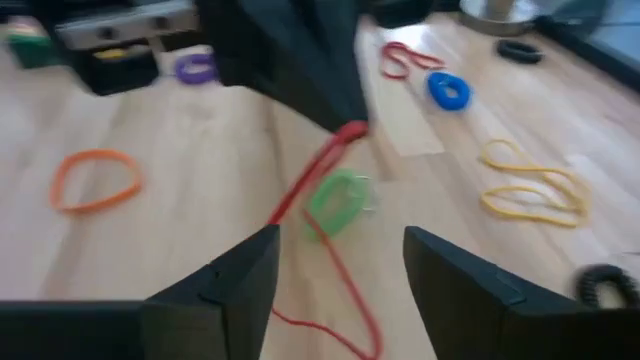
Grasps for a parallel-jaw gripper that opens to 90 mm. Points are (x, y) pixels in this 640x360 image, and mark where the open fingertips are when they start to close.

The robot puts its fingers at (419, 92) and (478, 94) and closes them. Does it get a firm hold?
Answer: Yes

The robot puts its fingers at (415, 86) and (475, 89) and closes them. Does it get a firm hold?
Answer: Yes

